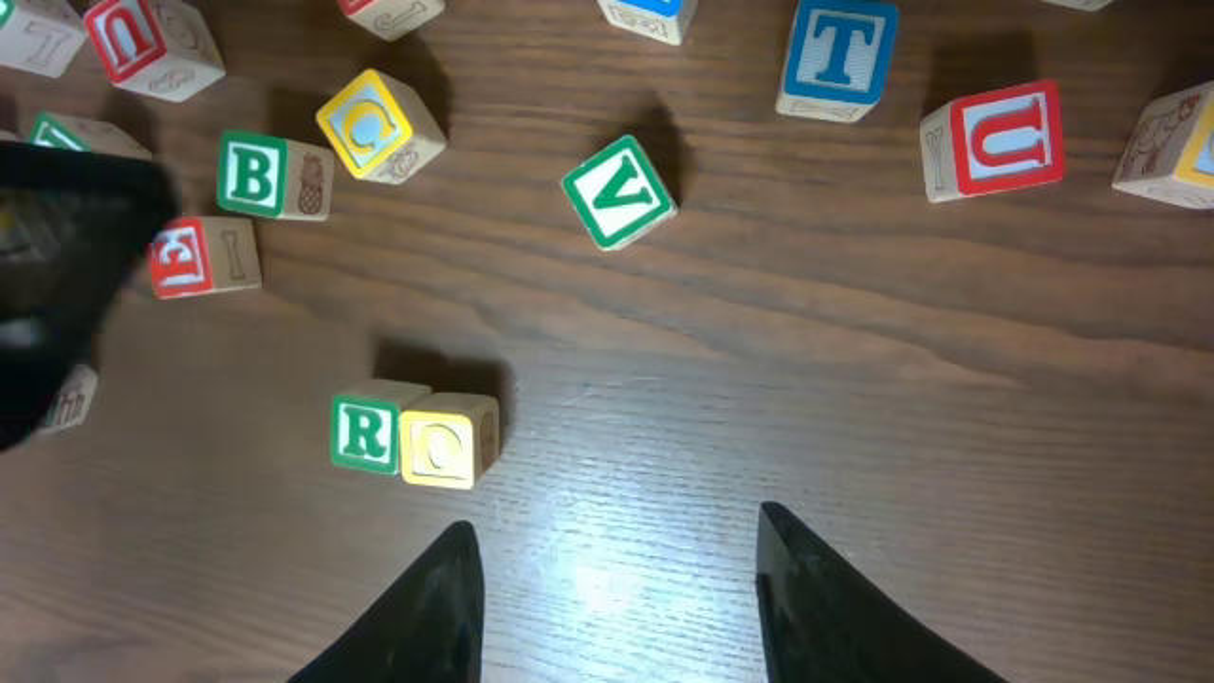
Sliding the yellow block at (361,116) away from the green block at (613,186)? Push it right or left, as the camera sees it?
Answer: left
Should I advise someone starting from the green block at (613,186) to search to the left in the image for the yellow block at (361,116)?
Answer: yes
